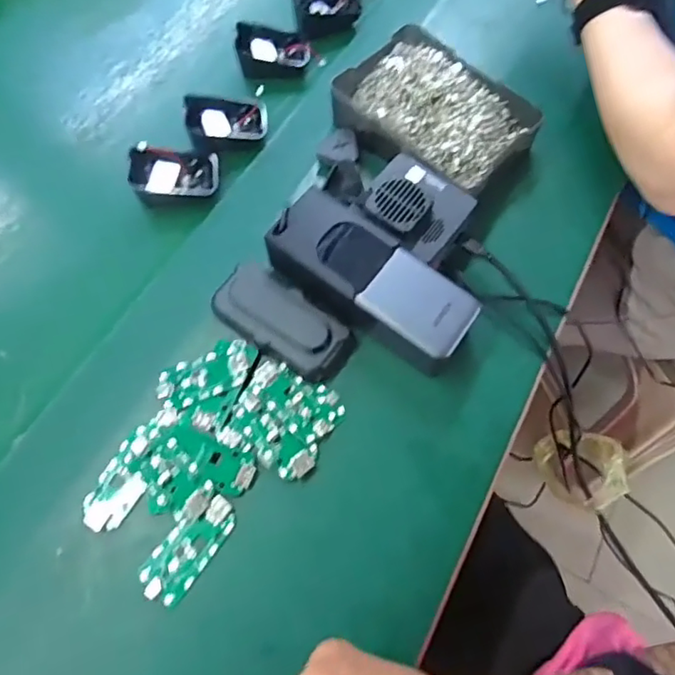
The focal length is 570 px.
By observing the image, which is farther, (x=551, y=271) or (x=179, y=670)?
(x=551, y=271)

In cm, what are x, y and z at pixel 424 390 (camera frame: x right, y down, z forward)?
(6.5, 3.7, 42.0)

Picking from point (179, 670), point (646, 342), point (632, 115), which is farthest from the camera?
point (646, 342)

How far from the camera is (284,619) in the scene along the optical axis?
37.9cm

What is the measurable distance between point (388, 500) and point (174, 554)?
140mm

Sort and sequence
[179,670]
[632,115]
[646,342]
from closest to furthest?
[179,670] → [632,115] → [646,342]

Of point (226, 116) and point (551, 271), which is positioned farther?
point (226, 116)

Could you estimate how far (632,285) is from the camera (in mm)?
578

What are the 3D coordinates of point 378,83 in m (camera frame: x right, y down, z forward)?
(0.036, -0.227, 0.479)

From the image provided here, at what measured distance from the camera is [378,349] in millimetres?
431

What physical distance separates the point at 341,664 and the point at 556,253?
33.7 centimetres

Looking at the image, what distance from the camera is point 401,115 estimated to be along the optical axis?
47.0 cm

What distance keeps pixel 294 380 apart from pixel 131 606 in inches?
6.46

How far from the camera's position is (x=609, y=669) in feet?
0.991

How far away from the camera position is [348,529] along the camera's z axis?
0.400m

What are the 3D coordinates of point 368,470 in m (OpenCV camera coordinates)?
(0.023, 0.090, 0.411)

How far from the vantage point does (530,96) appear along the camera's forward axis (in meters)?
0.503

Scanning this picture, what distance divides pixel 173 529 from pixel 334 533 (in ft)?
0.336

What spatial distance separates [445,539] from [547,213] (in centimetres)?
27.9

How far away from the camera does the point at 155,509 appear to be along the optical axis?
0.396 metres

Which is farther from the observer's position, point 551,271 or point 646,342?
point 646,342

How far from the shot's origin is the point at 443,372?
422mm

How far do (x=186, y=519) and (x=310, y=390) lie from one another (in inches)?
4.40
